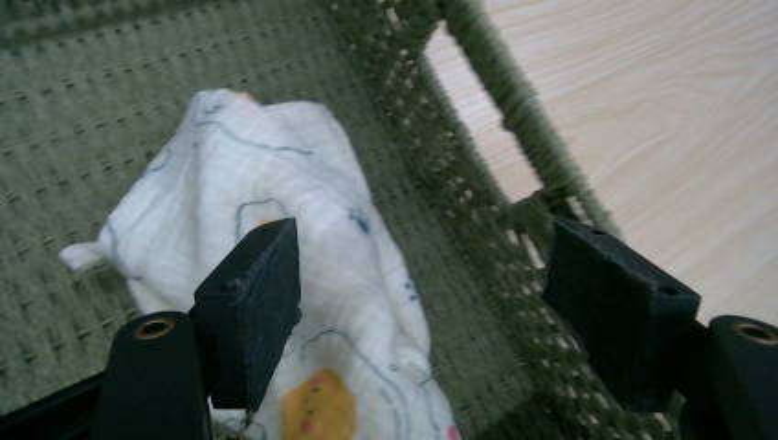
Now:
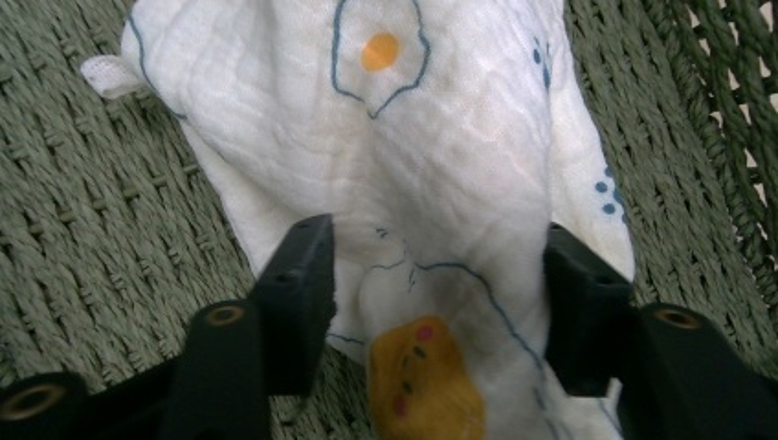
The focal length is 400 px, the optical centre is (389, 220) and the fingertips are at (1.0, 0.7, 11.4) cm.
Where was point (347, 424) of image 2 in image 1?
out of view
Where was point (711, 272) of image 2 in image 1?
[484, 345]
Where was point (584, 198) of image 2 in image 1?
[398, 293]
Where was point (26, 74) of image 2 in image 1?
[14, 256]
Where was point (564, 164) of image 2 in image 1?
[386, 275]
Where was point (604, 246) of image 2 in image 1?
[411, 321]
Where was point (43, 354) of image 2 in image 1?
out of view
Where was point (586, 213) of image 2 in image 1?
[400, 301]
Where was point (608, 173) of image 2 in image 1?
[410, 278]
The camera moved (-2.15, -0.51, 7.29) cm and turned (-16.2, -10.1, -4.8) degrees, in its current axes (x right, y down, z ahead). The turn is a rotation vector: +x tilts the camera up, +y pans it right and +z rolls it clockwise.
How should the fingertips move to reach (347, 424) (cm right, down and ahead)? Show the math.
Same point in image 1: out of view, so can't triangulate
Depth ≈ 13.9 cm
Right of the camera = (x - centre x) * depth / focal length = (347 - 389) * 13.9 / 400 = -1.5 cm
Down from the camera = (y - centre y) * depth / focal length = (424 - 220) * 13.9 / 400 = 7.1 cm
From the fingertips = (right, down, depth) - fingertips = (-1.5, 7.1, 13.9) - (1.0, 0.7, 11.4) = (-2.5, 6.4, 2.5) cm
Is that point where the fingertips would close? no
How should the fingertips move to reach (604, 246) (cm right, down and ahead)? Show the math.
Same point in image 1: (411, 321)
Lens distortion: small
Corrected for the turn = (411, 321) rotated by (16.2, 10.1, 4.8) degrees = (478, 211)
Parallax in x = 478 - 604 = -126 px
Pixels from centre = 478 - 389 = 89 px
Depth = (focal length * move right - pixels from centre * move ahead) / parallax = (400 * (-2.15) - 89 * 7.29) / (-126) = (-860 - 648.81) / (-126) = -1508.81 / (-126) = 12.0 cm
Right of the camera = (x - centre x) * depth / focal length = (604 - 389) * 12.0 / 400 = 6.5 cm
Down from the camera = (y - centre y) * depth / focal length = (246 - 220) * 12.0 / 400 = 0.8 cm
From the fingertips = (right, down, depth) - fingertips = (6.5, 0.8, 12.0) - (1.0, 0.7, 11.4) = (5.5, 0.1, 0.6) cm
Is that point where the fingertips would close? no
